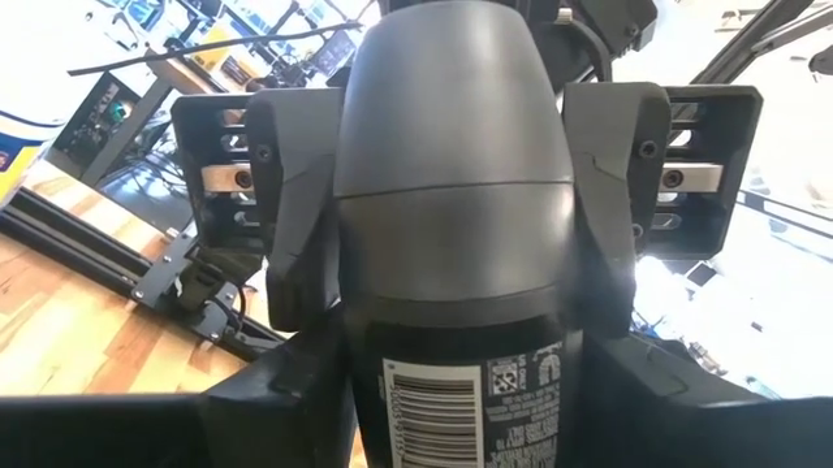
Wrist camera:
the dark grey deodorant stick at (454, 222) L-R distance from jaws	left: 5 mm
